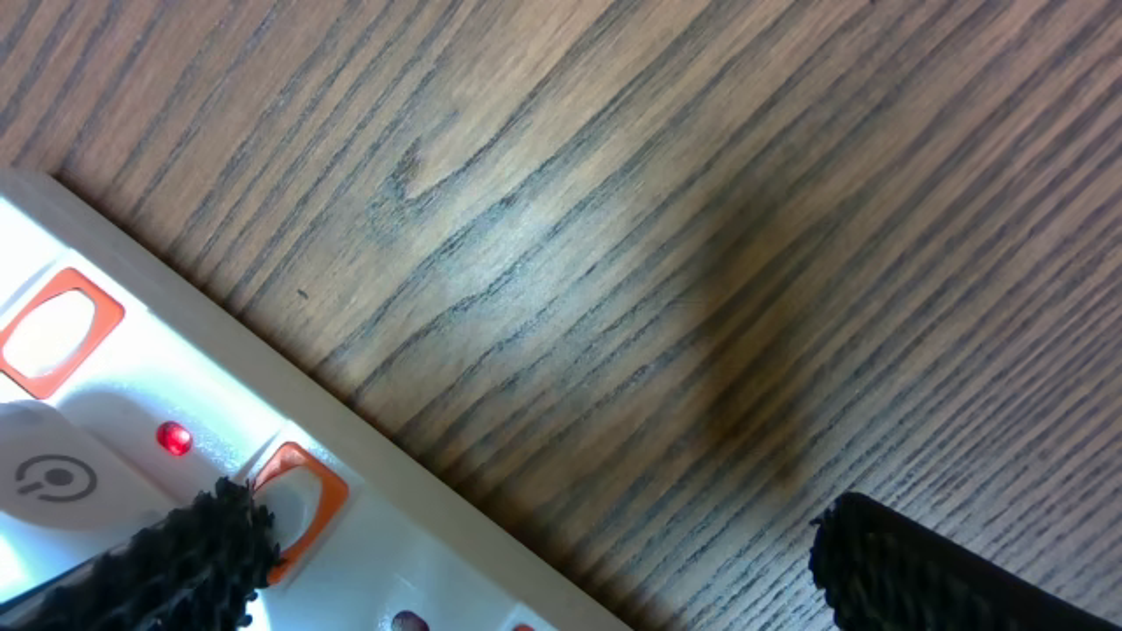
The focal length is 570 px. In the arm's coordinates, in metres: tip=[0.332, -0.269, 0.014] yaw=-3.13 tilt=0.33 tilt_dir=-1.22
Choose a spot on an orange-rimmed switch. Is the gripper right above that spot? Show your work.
Orange-rimmed switch: pixel (302, 500)
Where the gripper would land: (568, 467)
Error right in the image ≈ -0.045 m
Error up in the image ≈ 0.000 m
Image right, in the arm's axes = (cos(yaw), sin(yaw)) = (cos(-3.13), sin(-3.13)) = (-1.000, -0.012)
Image up, in the arm's axes = (-sin(yaw), cos(yaw)) = (0.012, -1.000)
Move = error right · image right + error up · image up = -0.045 · (-1.000, -0.012) + 0.000 · (0.012, -1.000) = (0.045, 0.001) m
Target = tip + move = (0.332, -0.269) + (0.045, 0.001) = (0.377, -0.268) m
Length of the move = √(0.045² + 0.001²) = 0.045 m
Lined up (within 0.02 m)? 0.045 ≥ 0.02, so no
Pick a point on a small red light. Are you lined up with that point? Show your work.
Small red light: pixel (172, 437)
Where the gripper would land: (568, 467)
Error right in the image ≈ -0.069 m
Error up in the image ≈ 0.011 m
Image right, in the arm's axes = (cos(yaw), sin(yaw)) = (cos(-3.13), sin(-3.13)) = (-1.000, -0.012)
Image up, in the arm's axes = (-sin(yaw), cos(yaw)) = (0.012, -1.000)
Move = error right · image right + error up · image up = -0.069 · (-1.000, -0.012) + 0.011 · (0.012, -1.000) = (0.069, -0.010) m
Target = tip + move = (0.332, -0.269) + (0.069, -0.010) = (0.401, -0.279) m
Length of the move = √(0.069² + (-0.010)²) = 0.070 m
Lined up (within 0.02 m)? 0.070 ≥ 0.02, so no
